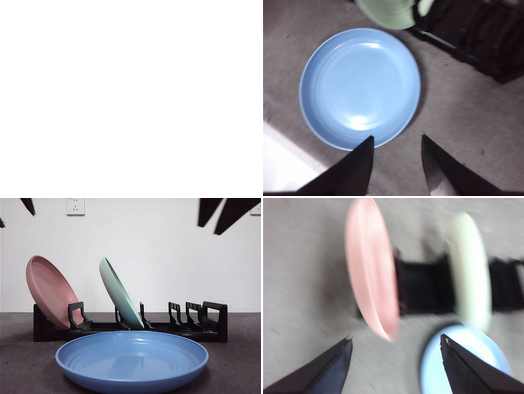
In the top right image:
Estimate the straight-line distance from the gripper tips to the blue plate at pixel (358, 87). (in millimeters) A rough figure will do.
Answer:
Approx. 217 millimetres.
